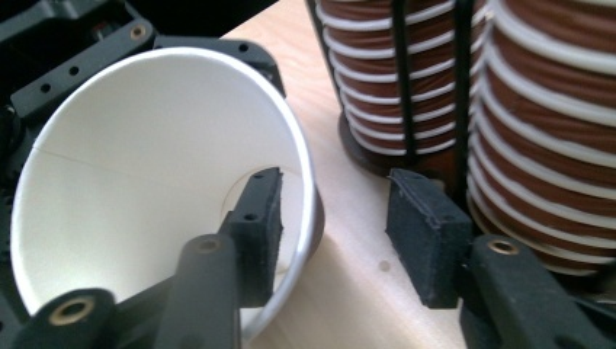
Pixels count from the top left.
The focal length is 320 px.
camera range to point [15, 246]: 9.8 centimetres
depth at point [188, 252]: 6.4 centimetres
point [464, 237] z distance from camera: 7.5 centimetres
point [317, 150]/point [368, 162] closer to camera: point [368, 162]
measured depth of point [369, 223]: 19.6 centimetres
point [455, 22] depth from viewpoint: 10.7 centimetres
